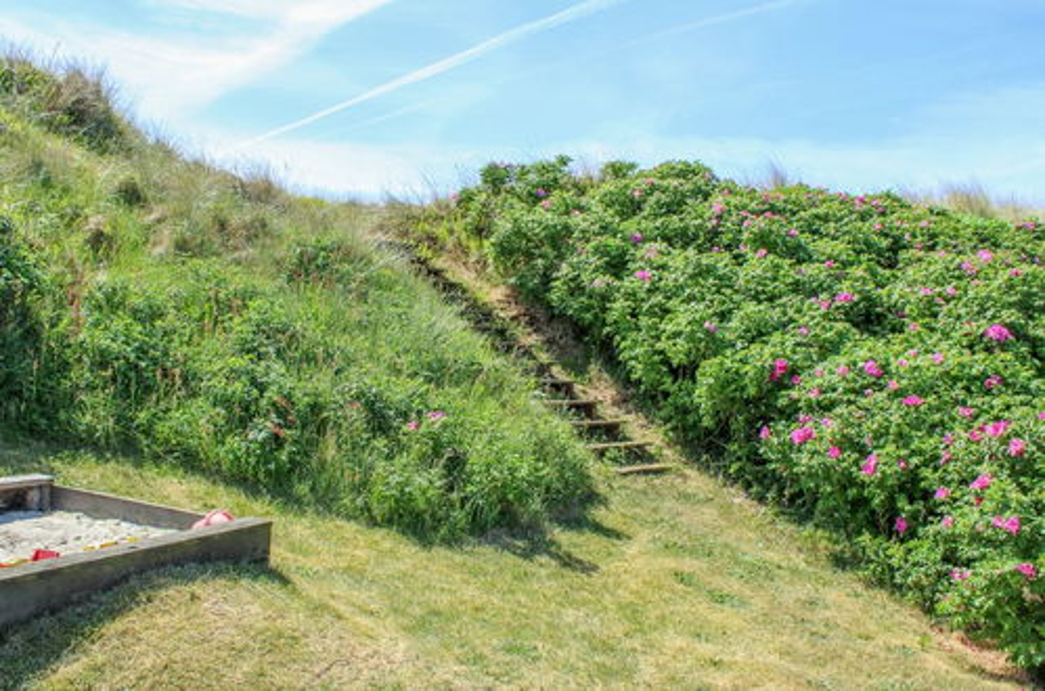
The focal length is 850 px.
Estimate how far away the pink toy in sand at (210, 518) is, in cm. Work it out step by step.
Edge pixels: (191, 527), (233, 516)
True span ≈ 26.9 cm
Span in the image = √((233 − 191)² + (527 − 516)²) = 43 px
Depth = focal length × true span / span in the image = 850 × 26.9 / 43 = 531.7 cm
